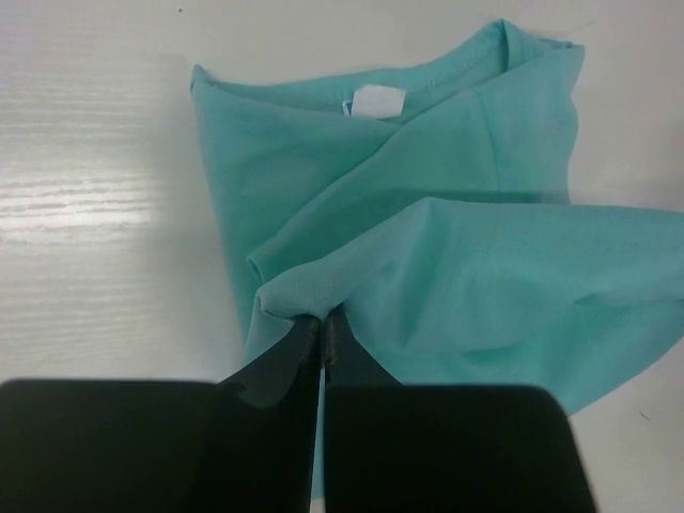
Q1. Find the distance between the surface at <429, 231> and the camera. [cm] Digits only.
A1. 16.8

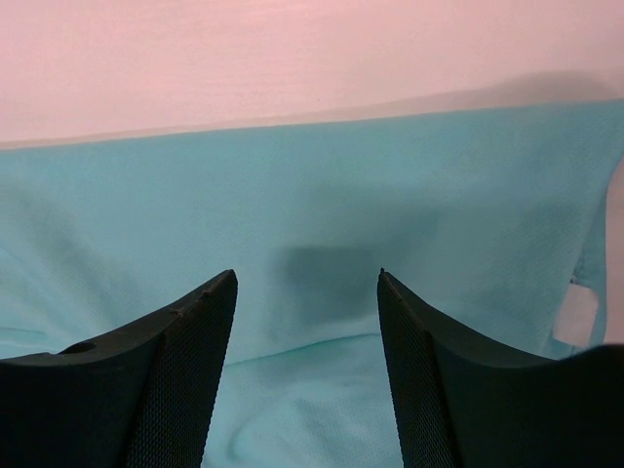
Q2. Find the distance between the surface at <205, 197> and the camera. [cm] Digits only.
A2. 19.4

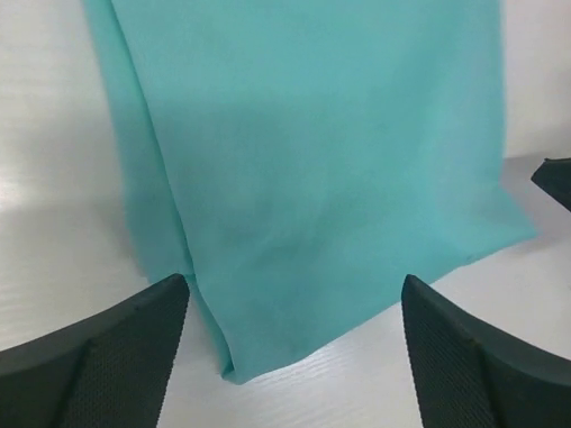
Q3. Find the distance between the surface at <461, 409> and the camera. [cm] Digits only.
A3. 9.2

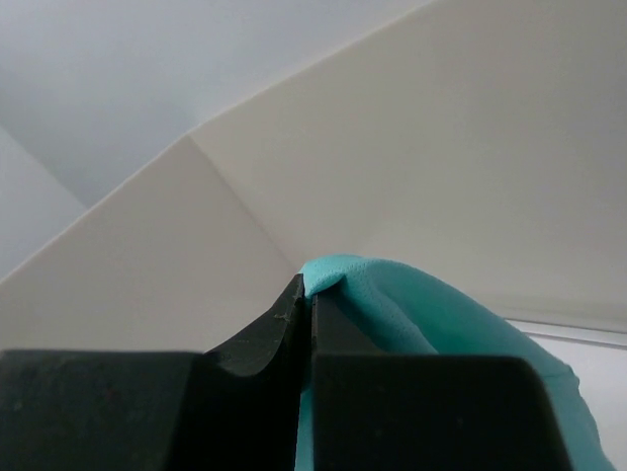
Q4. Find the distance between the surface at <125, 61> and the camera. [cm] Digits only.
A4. 87.1

